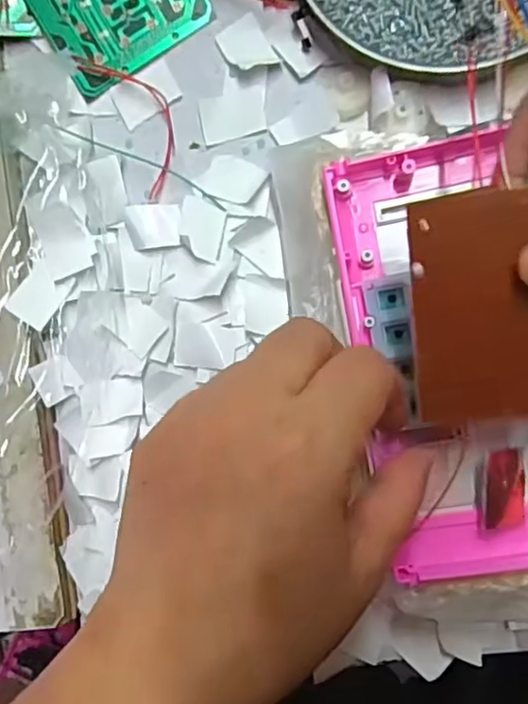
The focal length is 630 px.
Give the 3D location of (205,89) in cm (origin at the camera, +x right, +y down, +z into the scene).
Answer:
(-2.7, -12.2, 30.0)

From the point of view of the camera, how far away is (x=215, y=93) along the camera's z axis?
299mm

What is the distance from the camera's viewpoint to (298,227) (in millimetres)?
265

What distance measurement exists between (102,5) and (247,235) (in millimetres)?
126

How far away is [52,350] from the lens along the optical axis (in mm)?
296

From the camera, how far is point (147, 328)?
0.29 metres

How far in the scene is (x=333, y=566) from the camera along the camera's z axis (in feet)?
0.57

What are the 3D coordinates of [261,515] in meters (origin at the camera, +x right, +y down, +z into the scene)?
(-0.001, 0.043, 0.164)

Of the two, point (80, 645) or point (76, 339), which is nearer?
point (80, 645)

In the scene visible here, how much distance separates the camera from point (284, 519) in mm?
165

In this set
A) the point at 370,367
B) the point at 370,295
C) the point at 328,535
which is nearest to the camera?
the point at 328,535

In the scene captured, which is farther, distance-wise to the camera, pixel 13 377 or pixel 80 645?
pixel 13 377

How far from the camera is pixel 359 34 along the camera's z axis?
276mm

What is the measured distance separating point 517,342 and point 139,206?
18.0 cm

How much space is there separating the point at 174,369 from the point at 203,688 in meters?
0.15

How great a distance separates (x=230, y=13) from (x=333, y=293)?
0.15 metres

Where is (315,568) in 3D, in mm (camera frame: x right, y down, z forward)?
(14, 59, 169)

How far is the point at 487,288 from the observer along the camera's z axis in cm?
20.0

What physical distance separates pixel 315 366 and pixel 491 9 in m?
0.18

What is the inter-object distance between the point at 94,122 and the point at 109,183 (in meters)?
0.03

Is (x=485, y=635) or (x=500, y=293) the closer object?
(x=500, y=293)

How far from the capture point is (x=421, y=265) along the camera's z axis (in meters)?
0.20

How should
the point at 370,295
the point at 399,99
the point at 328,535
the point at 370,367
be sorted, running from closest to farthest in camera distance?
the point at 328,535 → the point at 370,367 → the point at 370,295 → the point at 399,99
